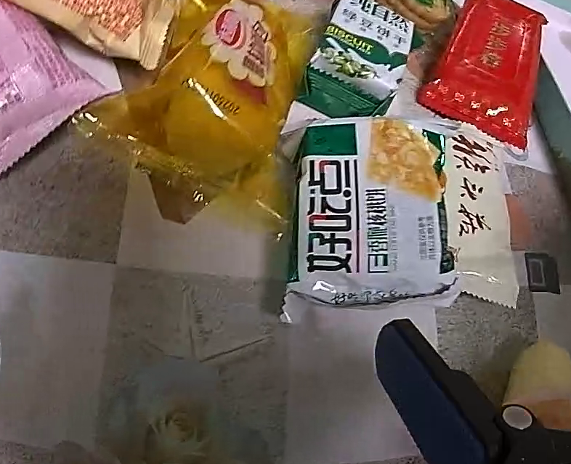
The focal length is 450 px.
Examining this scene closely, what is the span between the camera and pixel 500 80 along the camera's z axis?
0.698ft

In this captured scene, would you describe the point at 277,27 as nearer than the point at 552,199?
Yes

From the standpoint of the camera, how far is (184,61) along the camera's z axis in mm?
136

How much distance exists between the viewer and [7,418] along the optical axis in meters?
0.116

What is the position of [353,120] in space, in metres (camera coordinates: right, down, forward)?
(0.025, -0.039, 0.157)

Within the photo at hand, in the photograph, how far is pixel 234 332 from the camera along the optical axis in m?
0.149

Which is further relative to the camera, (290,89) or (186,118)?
(290,89)

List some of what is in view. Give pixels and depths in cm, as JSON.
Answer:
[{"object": "green-and-white packet", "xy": [369, 212], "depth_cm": 14.4}, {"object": "yellow packet", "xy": [224, 103], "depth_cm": 13.3}, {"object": "red packet", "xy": [485, 67], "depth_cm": 21.6}, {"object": "pink packet", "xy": [2, 81], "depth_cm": 12.7}]

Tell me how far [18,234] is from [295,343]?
0.350ft

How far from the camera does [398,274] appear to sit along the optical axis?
5.39 inches

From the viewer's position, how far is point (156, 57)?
0.166m

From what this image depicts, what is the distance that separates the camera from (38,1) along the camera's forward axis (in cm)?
13.8

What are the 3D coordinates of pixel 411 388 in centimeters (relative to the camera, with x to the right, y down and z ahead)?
(3.1, 3.6, 9.7)

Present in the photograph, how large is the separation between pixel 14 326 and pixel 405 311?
0.468 ft

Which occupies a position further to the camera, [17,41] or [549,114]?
[549,114]

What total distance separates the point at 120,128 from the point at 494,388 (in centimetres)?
17.7

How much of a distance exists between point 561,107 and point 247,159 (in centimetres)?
20.0

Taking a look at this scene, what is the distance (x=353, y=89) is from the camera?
0.188 metres
